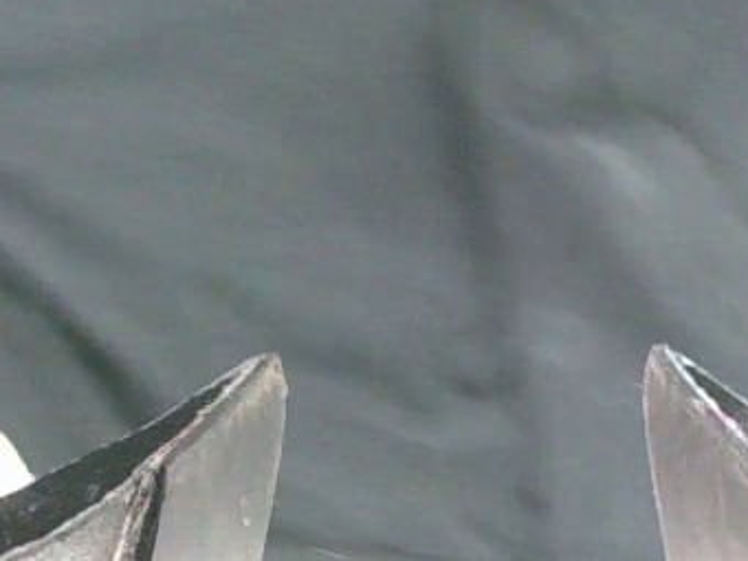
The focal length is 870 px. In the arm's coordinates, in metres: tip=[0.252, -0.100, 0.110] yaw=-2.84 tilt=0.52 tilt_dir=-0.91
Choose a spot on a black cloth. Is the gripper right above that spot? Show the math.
Black cloth: at (372, 58)
Going straight down, the gripper lands at: (531, 197)
Error right in the picture ≈ -0.043 m
Error up in the picture ≈ 0.037 m
Picture right, in the arm's axes = (cos(yaw), sin(yaw)) = (cos(-2.84), sin(-2.84)) = (-0.955, -0.297)
Picture up, in the arm's axes = (-sin(yaw), cos(yaw)) = (0.297, -0.955)
Move = error right × picture right + error up × picture up = -0.043 × (-0.955, -0.297) + 0.037 × (0.297, -0.955) = (0.052, -0.023) m
Goal = tip + move = (0.252, -0.100) + (0.052, -0.023) = (0.304, -0.123) m
Distance to move = √(0.052² + (-0.023)²) = 0.057 m
Lined up (within 0.02 m)? 0.057 ≥ 0.02, so no
